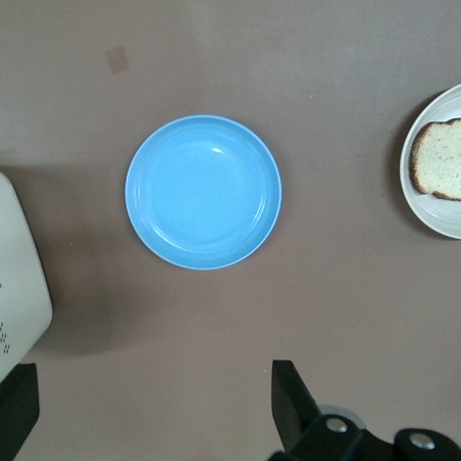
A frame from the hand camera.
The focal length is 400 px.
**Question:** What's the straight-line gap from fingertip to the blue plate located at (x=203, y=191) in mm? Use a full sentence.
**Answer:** The blue plate located at (x=203, y=191) sits 371 millimeters from the gripper's fingertips.

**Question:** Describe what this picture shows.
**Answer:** An empty blue plate sits on a brownish-grey surface, with a slice of bread on a white plate to the right, part of a white object at the left edge, and black gripper parts along the bottom.

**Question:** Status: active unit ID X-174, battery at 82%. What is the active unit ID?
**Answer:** X-174

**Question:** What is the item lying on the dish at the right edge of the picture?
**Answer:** a slice of bread

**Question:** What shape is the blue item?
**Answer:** The blue item is round.

